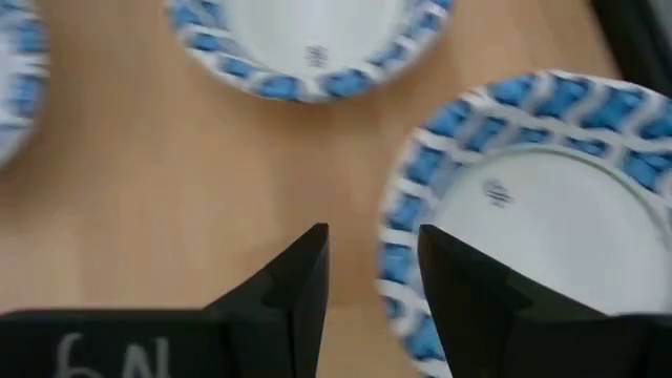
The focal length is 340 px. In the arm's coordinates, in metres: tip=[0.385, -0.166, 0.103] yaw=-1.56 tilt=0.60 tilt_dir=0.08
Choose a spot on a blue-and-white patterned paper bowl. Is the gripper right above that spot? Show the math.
Blue-and-white patterned paper bowl: pixel (330, 59)
Where the gripper would land: (359, 258)
Error right in the picture ~ -0.019 m
Error up in the picture ~ 0.137 m
Picture right, in the arm's axes = (cos(yaw), sin(yaw)) = (cos(-1.56), sin(-1.56)) = (0.011, -1.000)
Picture up, in the arm's axes = (-sin(yaw), cos(yaw)) = (1.000, 0.011)
Move = error right * picture right + error up * picture up = -0.019 * (0.011, -1.000) + 0.137 * (1.000, 0.011) = (0.137, 0.021) m
Goal = tip + move = (0.385, -0.166) + (0.137, 0.021) = (0.522, -0.145) m
Length of the move = sqrt(0.137**2 + 0.021**2) = 0.139 m
Lined up (within 0.02 m)? 0.139 >= 0.02, so no
